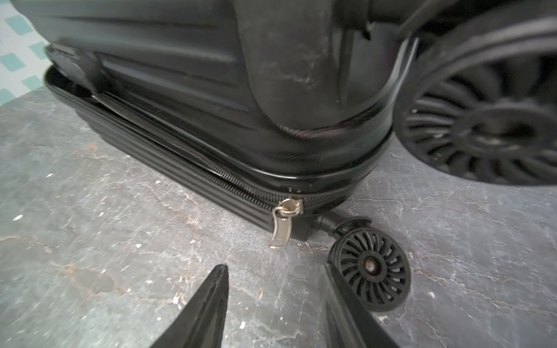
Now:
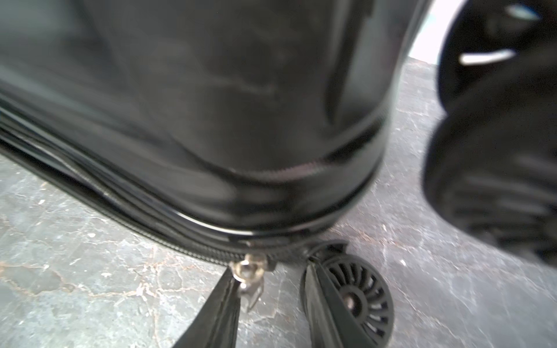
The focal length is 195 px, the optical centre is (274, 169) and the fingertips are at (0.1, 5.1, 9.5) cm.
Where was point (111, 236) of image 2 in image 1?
[154, 248]
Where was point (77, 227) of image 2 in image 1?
[127, 238]
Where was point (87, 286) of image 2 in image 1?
[134, 291]
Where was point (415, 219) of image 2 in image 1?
[446, 248]
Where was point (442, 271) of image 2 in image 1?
[478, 308]
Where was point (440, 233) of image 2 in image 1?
[476, 265]
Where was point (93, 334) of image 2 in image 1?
[138, 335]
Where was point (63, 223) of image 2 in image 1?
[117, 234]
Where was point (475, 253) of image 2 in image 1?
[520, 291]
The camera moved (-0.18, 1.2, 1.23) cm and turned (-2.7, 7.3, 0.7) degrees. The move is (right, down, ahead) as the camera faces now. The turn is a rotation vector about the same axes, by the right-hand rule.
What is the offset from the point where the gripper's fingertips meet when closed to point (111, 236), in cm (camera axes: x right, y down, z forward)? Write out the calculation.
Same point in image 1: (154, 248)
Lens distortion: small, but non-square pixels can throw off triangulation
Depth by eye ≈ 17.9 cm
Right of the camera ≈ -15.0 cm
Down from the camera ≈ 5.8 cm
From the fingertips = (right, down, depth) - fingertips = (-15.0, 5.8, 17.9) - (0.1, 5.1, 9.5) = (-15.1, 0.7, 8.4) cm
If I closed now, would that point be between the fingertips? no
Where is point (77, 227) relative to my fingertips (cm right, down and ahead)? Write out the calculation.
Same point in image 1: (127, 238)
Lens distortion: small
Corrected for the turn = (127, 238) rotated by (2.7, -7.3, -0.7) degrees = (88, 237)
Shift in x = 88 - 77 = 11 px
Pixels from centre = 88 - 274 = -186 px
Depth = (focal length * move right - pixels from centre * move ahead) / shift = (195 * (-0.18) - (-186) * 1.23) / 11 = (-35.1 - (-228.78)) / 11 = 193.68 / 11 = 17.6 cm
Right of the camera ≈ -17.8 cm
Down from the camera ≈ 4.9 cm
From the fingertips = (right, down, depth) - fingertips = (-17.8, 4.9, 17.6) - (0.1, 5.1, 9.5) = (-17.9, -0.2, 8.1) cm
If I closed now, would that point be between the fingertips? no
